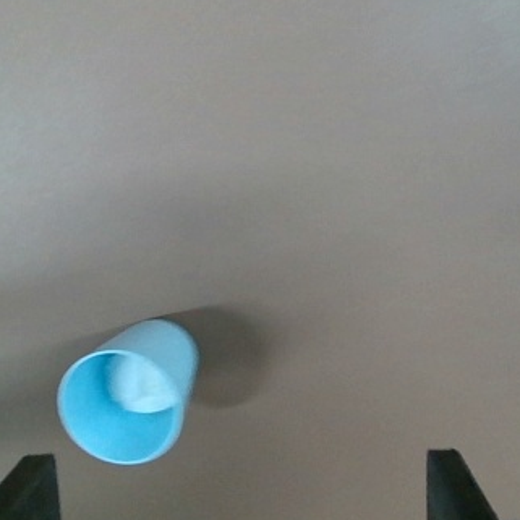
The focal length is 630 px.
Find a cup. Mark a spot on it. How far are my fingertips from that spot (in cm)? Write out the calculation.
Where the fingertips would meet: pixel (246, 459), depth ≈ 16.4 cm
Cup: pixel (123, 397), depth ≈ 41.8 cm
Ahead = object depth - fingertip depth = 41.8 - 16.4 = 25.4 cm
Right of the fingertips ≈ -9.8 cm
Down from the fingertips ≈ 5.2 cm
Total distance = √(ahead² + right² + down²) = √(25.4² + (-9.8)² + 5.2²) = 27.7 cm
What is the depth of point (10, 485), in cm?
13.0
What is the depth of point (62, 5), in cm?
40.0
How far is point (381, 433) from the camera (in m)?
0.45
